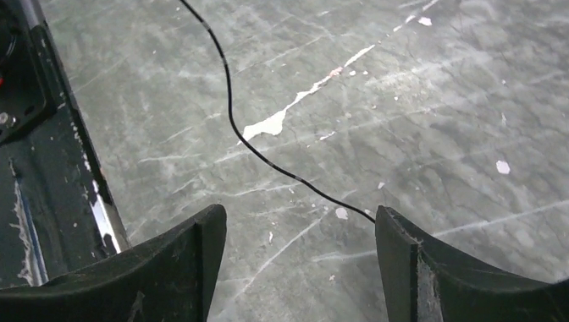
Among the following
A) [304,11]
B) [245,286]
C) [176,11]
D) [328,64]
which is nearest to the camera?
[245,286]

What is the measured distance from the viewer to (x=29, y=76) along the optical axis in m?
0.35

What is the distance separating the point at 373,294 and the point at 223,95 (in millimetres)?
175

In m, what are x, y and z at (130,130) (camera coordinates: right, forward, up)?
(-0.120, 0.299, 0.024)

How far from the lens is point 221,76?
287 millimetres

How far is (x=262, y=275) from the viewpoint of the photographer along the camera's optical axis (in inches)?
8.76

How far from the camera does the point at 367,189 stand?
0.22 m

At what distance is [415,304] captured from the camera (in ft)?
0.29

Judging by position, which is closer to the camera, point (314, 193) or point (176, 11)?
point (314, 193)

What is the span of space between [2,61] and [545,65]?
437 millimetres

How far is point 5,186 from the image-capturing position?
317 millimetres

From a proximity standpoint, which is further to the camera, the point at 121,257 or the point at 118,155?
the point at 118,155

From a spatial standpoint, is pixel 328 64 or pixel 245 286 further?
pixel 328 64

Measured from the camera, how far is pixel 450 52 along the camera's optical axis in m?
0.23

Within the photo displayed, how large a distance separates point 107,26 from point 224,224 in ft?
0.94

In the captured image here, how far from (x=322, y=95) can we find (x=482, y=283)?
0.20 metres

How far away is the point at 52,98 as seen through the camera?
1.115 feet

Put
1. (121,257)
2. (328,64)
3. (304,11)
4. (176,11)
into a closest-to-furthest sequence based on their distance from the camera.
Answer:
(121,257)
(328,64)
(304,11)
(176,11)

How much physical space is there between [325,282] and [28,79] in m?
0.32

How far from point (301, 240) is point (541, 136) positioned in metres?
0.15

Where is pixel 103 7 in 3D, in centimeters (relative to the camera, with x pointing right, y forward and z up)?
(-17.1, 36.5, 14.6)

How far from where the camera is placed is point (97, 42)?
350mm

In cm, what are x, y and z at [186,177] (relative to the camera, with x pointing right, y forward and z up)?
(-6.9, 26.6, -1.2)
